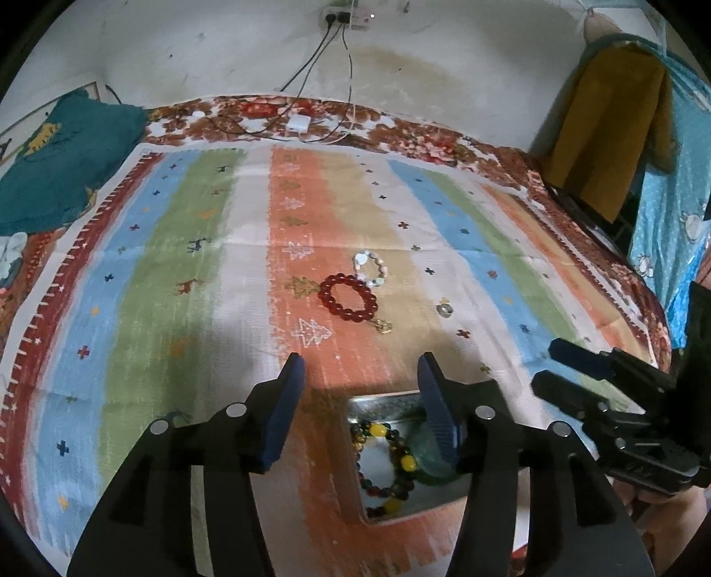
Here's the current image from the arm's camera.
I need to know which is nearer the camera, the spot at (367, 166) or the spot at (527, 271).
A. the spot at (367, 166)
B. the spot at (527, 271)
B
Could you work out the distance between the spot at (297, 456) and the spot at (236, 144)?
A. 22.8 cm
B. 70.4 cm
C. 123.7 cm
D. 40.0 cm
B
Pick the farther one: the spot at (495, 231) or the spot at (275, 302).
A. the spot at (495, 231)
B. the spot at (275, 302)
A
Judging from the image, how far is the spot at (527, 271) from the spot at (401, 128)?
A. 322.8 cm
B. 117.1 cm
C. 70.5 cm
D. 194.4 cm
C
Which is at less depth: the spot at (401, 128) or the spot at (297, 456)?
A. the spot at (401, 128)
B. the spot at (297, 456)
B
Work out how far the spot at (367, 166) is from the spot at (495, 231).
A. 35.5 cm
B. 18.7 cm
A
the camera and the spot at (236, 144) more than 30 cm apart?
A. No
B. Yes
B
